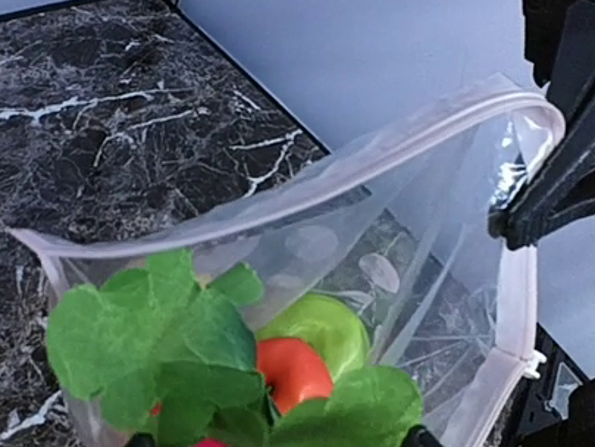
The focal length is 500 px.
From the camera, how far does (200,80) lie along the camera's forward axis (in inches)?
22.49

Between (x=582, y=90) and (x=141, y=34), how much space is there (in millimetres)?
551

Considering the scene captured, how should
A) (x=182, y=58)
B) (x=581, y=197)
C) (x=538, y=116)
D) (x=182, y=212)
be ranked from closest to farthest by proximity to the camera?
(x=538, y=116)
(x=581, y=197)
(x=182, y=212)
(x=182, y=58)

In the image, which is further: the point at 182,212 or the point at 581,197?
the point at 182,212

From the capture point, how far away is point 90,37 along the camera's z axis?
51.7 centimetres

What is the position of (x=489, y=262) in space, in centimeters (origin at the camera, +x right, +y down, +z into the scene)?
(6.1, 1.3, 15.3)

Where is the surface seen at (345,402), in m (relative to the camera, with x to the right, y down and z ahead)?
(0.010, 0.036, 0.098)

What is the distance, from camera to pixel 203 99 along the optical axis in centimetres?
55.3

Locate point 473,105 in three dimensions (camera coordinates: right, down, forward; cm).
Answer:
(4.2, -2.7, 11.2)

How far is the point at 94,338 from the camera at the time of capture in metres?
0.10

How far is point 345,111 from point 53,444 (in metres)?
0.53

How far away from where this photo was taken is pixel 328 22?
2.003 feet

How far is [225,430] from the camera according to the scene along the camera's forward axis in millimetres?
109

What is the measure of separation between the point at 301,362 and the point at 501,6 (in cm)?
48.5

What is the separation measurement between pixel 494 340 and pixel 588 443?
321 millimetres

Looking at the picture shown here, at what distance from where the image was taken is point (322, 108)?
0.67m

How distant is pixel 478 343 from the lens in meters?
0.17

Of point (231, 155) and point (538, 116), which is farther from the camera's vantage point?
point (231, 155)

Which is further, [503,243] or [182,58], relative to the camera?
[182,58]

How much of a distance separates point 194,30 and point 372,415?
624mm

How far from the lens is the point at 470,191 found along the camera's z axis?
0.468ft

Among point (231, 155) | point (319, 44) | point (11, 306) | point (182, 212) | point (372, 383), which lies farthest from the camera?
point (319, 44)

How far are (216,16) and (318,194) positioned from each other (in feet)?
2.17
